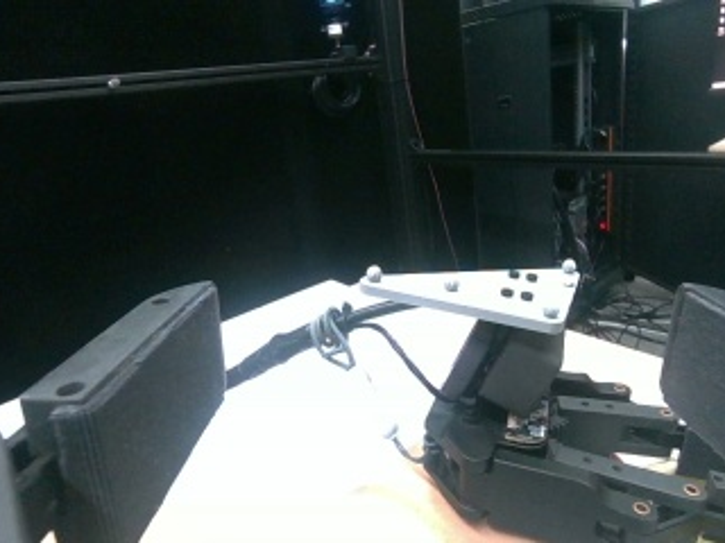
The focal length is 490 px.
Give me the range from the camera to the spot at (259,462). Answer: about 0.41 meters
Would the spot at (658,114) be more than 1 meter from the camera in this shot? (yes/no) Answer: yes
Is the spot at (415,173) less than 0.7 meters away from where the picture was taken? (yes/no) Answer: no
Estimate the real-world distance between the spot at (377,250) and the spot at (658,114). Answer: about 1.17 meters
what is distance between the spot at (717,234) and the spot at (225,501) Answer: about 1.78 meters
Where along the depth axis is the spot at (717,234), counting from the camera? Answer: about 1.57 meters
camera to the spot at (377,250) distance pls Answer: about 1.67 meters
